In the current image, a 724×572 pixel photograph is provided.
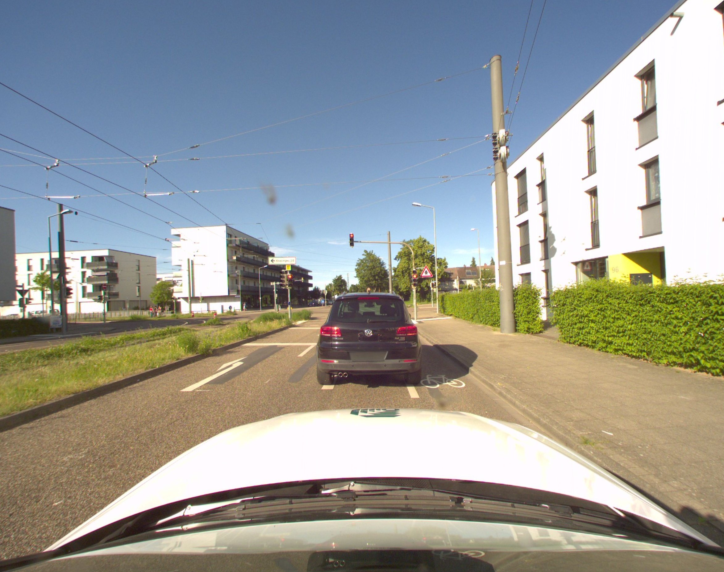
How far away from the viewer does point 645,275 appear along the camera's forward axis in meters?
10.1

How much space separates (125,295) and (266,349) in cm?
7241

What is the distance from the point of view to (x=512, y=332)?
10412 millimetres

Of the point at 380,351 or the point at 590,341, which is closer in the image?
the point at 380,351

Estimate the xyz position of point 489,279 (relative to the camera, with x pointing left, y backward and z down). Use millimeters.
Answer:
(-25895, -59703, -1160)

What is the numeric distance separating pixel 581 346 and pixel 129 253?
80.9 meters

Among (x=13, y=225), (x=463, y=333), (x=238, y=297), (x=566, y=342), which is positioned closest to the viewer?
(x=566, y=342)

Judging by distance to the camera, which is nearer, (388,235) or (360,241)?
(360,241)

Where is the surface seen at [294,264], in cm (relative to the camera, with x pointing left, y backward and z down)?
(442, -1992, -141)

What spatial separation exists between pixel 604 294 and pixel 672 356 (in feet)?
5.31

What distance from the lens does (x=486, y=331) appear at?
1116cm

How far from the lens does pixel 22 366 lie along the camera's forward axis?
8.39 meters

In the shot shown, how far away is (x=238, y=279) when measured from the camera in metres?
61.9

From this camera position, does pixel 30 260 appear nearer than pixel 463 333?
No

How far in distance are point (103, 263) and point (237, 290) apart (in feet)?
89.6

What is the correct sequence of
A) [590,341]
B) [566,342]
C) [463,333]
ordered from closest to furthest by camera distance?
[590,341], [566,342], [463,333]

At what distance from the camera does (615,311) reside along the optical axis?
20.6 feet

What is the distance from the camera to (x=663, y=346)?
5.29 metres

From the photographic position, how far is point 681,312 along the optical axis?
4.90m

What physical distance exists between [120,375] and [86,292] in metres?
73.9

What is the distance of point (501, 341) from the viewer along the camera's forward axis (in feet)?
28.2

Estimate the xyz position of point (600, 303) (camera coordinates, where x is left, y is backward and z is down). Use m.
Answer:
(-5.46, -6.66, 0.40)

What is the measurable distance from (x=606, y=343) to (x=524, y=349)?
1.73m
